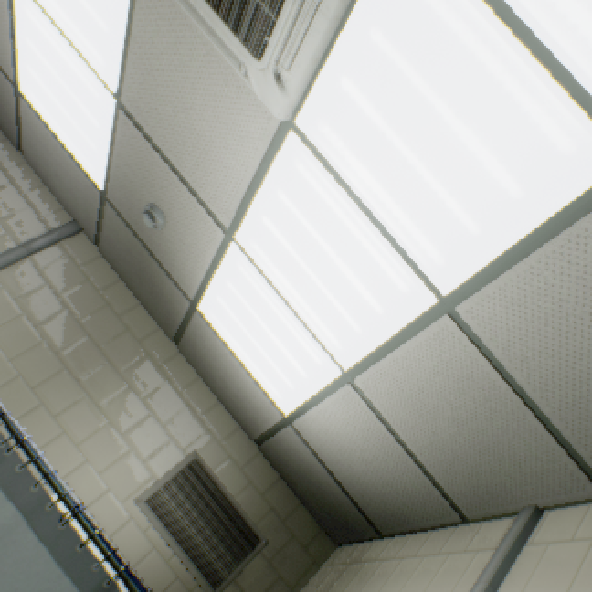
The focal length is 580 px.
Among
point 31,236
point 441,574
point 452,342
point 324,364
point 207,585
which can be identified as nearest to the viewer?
point 452,342

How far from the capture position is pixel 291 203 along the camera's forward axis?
2.70m

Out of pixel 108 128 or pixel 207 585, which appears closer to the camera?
pixel 108 128

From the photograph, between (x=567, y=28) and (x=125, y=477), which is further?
(x=125, y=477)

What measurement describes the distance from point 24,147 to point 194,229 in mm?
2187

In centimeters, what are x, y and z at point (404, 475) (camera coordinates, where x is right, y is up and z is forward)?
(63, -99, 328)

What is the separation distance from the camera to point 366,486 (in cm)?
370

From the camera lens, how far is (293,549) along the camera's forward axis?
4507 millimetres

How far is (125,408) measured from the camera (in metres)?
4.54

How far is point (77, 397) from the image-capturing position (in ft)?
14.7

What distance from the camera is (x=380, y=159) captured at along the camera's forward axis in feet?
7.02

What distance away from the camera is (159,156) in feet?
11.1

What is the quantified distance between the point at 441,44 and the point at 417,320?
1195mm

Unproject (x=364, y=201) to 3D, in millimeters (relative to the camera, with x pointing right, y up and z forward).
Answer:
(289, 386, 2329)

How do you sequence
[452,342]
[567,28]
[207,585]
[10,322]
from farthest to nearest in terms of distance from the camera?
[10,322] > [207,585] > [452,342] > [567,28]

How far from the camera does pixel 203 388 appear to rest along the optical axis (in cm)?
477

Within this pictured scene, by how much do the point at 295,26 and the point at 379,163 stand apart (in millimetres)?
567

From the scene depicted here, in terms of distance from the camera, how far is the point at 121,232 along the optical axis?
14.4 feet

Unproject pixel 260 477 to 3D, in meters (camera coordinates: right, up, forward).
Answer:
(-0.23, -1.36, 4.64)

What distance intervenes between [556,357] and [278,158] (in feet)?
4.70

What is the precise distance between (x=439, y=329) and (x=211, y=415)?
271cm

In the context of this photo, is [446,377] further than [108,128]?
No

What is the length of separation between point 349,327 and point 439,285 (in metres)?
0.72
